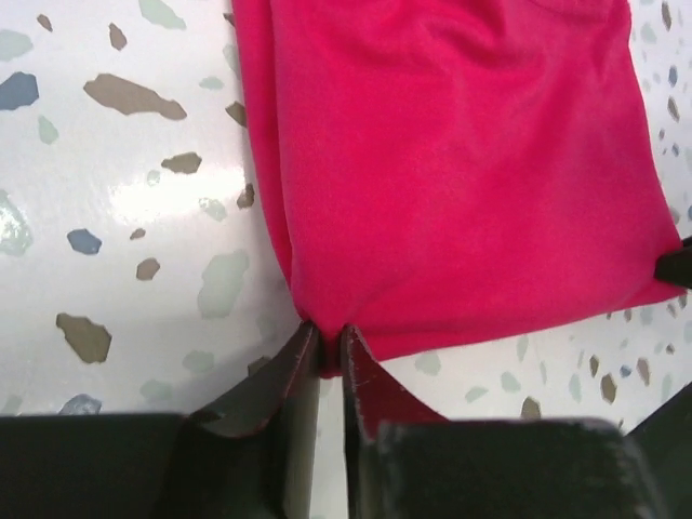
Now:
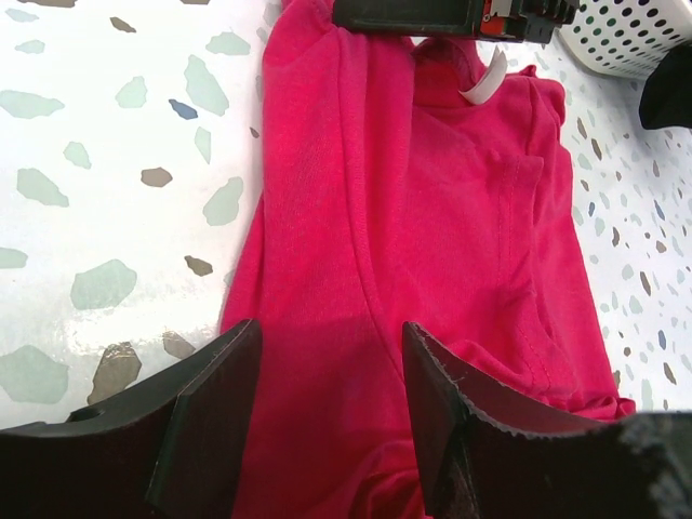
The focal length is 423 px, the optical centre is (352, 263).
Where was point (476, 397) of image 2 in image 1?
on the gripper
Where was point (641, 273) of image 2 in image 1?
[664, 3]
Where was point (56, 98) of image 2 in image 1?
out of view
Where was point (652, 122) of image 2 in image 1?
out of view
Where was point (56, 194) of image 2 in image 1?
out of view
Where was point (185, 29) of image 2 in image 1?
out of view
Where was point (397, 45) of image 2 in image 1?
out of view
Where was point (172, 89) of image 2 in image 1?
out of view
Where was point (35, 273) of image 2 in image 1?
out of view
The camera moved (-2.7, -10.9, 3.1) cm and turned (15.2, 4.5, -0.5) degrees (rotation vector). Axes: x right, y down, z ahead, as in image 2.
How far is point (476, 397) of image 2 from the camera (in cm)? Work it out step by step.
Same point in image 1: it moves with the camera, so can't triangulate
Depth ≈ 8.3 cm
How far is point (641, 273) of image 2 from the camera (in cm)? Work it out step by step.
Same point in image 1: (664, 3)
Lens distortion: small
Corrected for the turn = (664, 3) rotated by (-15.2, -4.5, 0.5) degrees = (587, 149)
Shift in y = 149 − 273 = -124 px
Pixels from centre = 149 − 263 = -114 px
Depth = (focal length × move down − pixels from centre × move ahead) / shift = (423 × (-10.9) − (-114) × 3.1) / (-124) = (-4610.7 − (-353.4)) / (-124) = -4257.3 / (-124) = 34.3 cm
